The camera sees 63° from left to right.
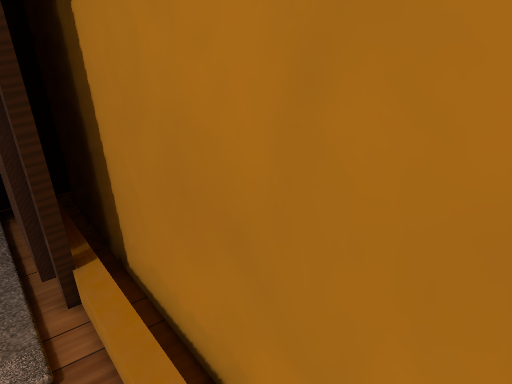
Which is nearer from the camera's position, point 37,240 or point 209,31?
point 209,31

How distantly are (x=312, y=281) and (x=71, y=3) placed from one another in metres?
0.957

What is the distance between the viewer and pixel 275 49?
453mm

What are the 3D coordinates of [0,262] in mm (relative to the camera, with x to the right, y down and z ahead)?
(-894, 247, 1462)

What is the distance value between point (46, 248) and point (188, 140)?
31.27 inches

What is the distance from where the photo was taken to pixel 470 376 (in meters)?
0.363

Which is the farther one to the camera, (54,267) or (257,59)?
(54,267)

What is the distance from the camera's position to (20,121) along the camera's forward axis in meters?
1.029

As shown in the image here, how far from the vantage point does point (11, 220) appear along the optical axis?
1845 millimetres

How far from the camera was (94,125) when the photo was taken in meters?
1.216

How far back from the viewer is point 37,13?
1431mm

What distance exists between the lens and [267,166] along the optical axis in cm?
53.1

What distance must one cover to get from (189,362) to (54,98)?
116.1 centimetres

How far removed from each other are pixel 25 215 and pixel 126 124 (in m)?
0.481

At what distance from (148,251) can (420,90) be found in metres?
0.928

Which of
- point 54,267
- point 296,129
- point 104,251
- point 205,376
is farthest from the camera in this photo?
point 104,251

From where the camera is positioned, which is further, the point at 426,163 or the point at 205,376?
the point at 205,376

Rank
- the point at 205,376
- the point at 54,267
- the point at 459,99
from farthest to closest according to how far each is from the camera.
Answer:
the point at 54,267 > the point at 205,376 > the point at 459,99

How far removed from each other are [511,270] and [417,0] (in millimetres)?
209

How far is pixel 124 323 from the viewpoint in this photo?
3.249 ft

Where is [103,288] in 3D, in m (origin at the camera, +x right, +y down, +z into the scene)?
(-0.411, 0.260, 1.125)

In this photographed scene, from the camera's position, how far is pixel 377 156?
0.378 meters

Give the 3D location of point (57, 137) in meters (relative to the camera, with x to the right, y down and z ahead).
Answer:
(-0.858, -0.235, 1.805)
